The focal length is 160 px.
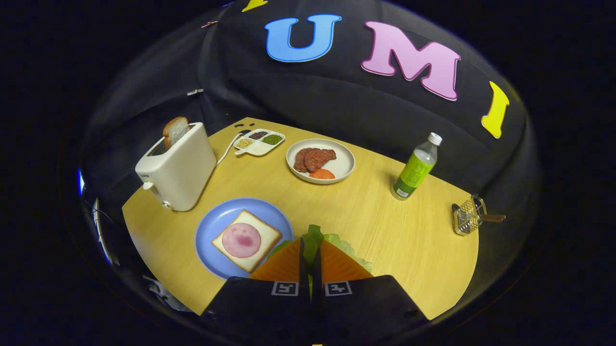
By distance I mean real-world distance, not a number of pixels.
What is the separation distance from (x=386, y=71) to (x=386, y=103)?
0.141m

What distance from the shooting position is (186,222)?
10.68 inches

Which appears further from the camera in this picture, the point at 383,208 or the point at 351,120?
the point at 351,120

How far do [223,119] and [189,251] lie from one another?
0.938 m

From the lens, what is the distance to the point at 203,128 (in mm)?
327

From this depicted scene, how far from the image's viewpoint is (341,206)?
1.178 ft

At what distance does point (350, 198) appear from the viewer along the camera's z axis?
14.96 inches

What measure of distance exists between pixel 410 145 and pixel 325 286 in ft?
2.088

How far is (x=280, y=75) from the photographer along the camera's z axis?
0.529 m

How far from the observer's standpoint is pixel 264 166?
0.449m

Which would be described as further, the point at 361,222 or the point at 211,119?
the point at 211,119

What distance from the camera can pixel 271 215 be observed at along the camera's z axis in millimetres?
309

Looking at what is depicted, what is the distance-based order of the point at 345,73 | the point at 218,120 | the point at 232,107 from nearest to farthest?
the point at 345,73 < the point at 232,107 < the point at 218,120

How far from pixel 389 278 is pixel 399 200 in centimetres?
37.0

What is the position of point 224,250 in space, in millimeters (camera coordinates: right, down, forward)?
(-162, 149, 226)

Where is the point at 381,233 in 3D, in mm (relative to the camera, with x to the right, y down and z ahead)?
(152, 138, 305)

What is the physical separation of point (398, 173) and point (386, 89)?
34.1cm

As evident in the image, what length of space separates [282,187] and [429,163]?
0.360 metres

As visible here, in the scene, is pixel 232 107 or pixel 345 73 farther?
pixel 232 107

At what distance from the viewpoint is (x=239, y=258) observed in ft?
0.725

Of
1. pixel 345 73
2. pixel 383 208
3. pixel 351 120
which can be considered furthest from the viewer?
pixel 351 120

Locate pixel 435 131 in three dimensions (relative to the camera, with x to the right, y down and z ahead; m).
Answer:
(0.464, -0.206, 0.435)

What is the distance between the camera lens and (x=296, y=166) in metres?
0.434
